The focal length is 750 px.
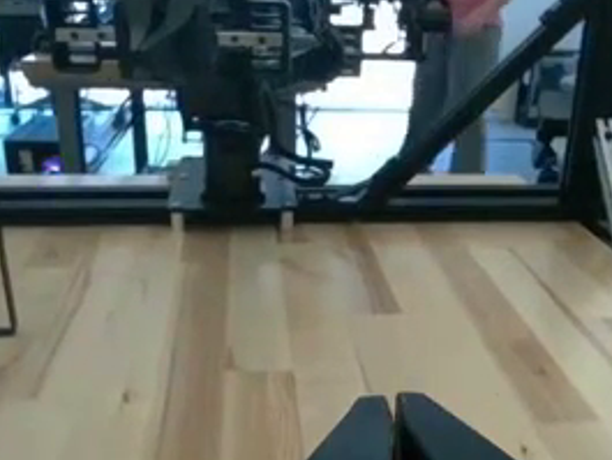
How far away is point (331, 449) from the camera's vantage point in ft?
0.274

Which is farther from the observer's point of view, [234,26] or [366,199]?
[366,199]

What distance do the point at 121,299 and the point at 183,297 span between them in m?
0.048

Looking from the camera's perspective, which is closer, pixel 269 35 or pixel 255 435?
pixel 255 435

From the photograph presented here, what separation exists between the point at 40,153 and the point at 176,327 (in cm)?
242.0

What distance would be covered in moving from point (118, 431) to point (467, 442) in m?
0.361

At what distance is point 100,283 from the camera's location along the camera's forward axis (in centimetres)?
61.0

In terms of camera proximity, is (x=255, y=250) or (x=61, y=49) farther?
(x=255, y=250)

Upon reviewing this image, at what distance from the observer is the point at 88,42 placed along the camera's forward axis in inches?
23.15

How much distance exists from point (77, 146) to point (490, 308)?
5.976 feet

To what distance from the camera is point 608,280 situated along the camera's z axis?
25.23 inches

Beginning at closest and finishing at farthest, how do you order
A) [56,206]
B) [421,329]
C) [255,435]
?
[255,435], [421,329], [56,206]

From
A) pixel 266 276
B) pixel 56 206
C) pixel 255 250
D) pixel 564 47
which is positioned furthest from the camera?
pixel 564 47

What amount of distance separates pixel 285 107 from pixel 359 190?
0.388ft

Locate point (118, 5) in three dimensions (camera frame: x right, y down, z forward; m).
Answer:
(-0.134, -0.160, 0.556)

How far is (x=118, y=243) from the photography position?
0.700 metres

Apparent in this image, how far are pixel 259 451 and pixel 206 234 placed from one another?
1.169ft

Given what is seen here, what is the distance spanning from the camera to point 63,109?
2.134 m

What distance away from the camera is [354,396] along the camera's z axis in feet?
1.483

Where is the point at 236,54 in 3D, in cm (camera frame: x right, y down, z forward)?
(-6.1, -15.6, 68.8)

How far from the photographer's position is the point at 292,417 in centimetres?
42.8

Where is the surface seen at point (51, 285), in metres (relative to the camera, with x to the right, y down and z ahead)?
(-0.204, 0.045, 0.603)

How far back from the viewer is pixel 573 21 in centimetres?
74.3
